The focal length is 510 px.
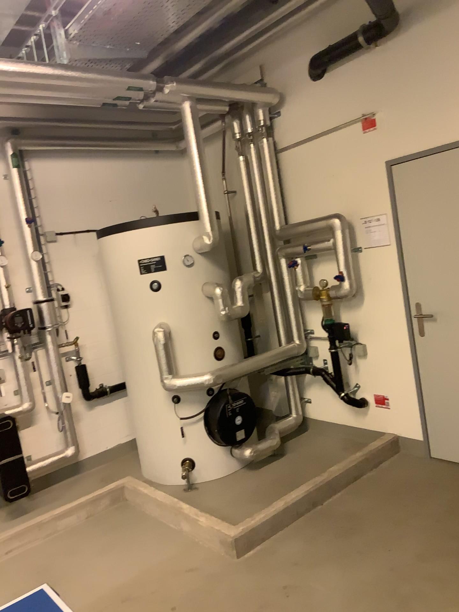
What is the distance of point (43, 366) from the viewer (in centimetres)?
403

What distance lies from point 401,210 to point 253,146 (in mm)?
1371

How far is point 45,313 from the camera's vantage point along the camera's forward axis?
13.4ft

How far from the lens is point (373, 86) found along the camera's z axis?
332 centimetres

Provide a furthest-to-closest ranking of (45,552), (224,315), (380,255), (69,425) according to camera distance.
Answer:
1. (69,425)
2. (224,315)
3. (380,255)
4. (45,552)

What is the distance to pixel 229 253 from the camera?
15.0 ft

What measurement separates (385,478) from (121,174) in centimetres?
334

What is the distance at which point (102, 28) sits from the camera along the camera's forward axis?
2.63 meters

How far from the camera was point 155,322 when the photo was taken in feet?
11.9

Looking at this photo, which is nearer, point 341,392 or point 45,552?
point 45,552

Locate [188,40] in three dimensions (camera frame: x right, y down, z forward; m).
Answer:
(-0.25, -1.66, 3.27)

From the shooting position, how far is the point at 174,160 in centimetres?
497

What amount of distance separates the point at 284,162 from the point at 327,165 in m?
0.43

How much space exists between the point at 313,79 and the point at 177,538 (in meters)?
3.11

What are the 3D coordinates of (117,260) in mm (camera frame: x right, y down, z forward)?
(-805, -280, 3688)

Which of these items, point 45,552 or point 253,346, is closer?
point 45,552

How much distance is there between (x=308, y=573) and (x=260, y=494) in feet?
2.72

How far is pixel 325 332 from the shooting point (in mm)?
3963

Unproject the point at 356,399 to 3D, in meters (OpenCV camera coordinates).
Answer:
(0.99, 0.78, 3.95)

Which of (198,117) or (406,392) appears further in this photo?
(198,117)

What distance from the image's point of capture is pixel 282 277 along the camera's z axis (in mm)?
4180

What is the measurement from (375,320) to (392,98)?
4.90ft

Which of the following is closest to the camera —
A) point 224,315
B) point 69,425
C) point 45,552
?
point 45,552
